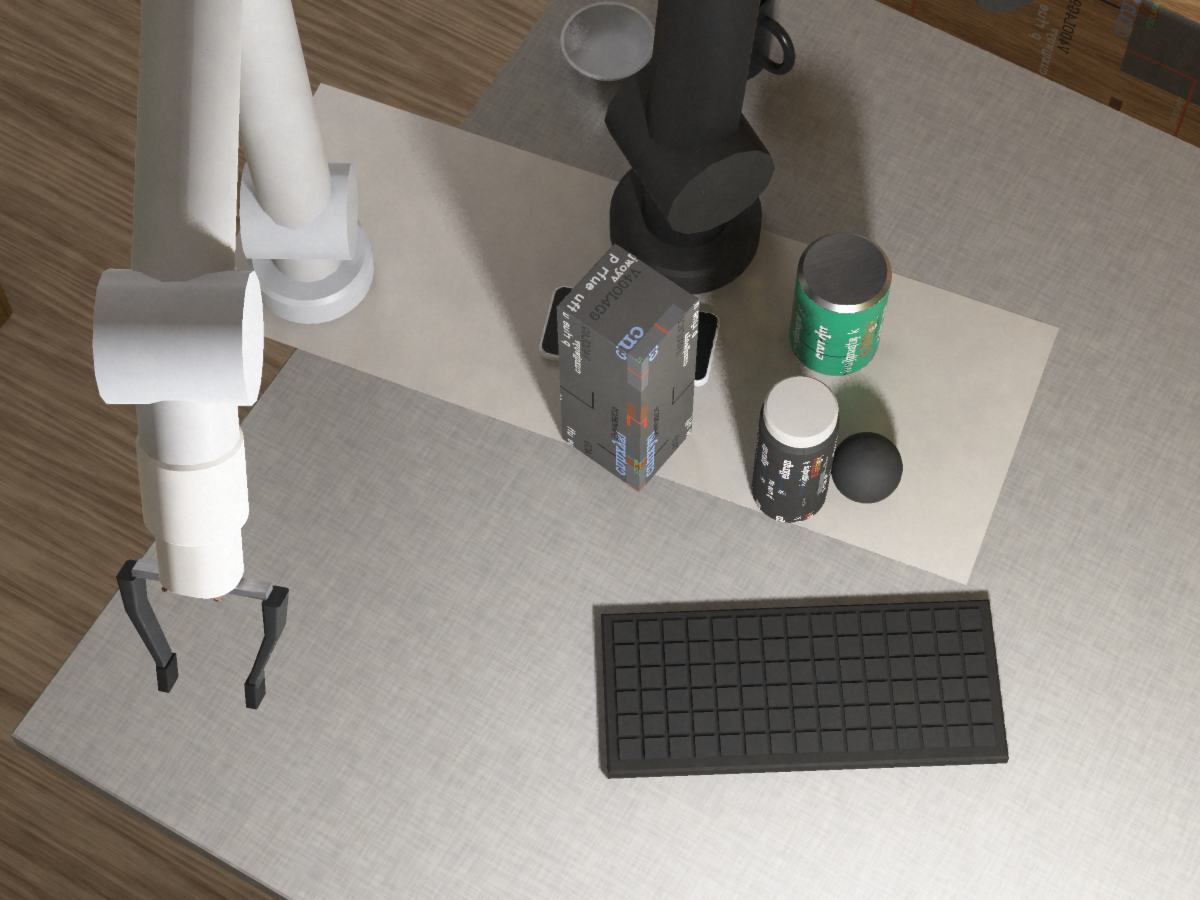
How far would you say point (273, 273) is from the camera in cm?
195.5

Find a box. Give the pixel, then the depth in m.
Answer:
(627,366), 1.732 m

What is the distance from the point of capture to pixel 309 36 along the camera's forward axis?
324.9cm

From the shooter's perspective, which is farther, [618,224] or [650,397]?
[618,224]

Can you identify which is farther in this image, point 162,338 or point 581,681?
point 581,681

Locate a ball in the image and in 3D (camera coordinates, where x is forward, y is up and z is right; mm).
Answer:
(866,467), at (1850, -14, 207)

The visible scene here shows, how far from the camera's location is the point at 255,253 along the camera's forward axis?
1.896 m

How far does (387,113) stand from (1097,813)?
843mm

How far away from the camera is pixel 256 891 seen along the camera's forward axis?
270.5cm

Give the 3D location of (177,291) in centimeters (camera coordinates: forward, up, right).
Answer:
(134.4, 8.9, -23.8)

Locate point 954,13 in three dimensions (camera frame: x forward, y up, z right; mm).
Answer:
(2394, 439, 356)

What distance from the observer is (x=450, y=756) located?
5.910ft

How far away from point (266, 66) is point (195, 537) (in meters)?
0.398

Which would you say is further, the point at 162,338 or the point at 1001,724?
the point at 1001,724

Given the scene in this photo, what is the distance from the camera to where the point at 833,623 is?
1.834 m

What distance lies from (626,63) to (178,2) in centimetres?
75.2

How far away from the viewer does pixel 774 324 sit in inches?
77.59

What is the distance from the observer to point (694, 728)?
179.2 cm

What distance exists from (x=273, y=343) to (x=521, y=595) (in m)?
1.247
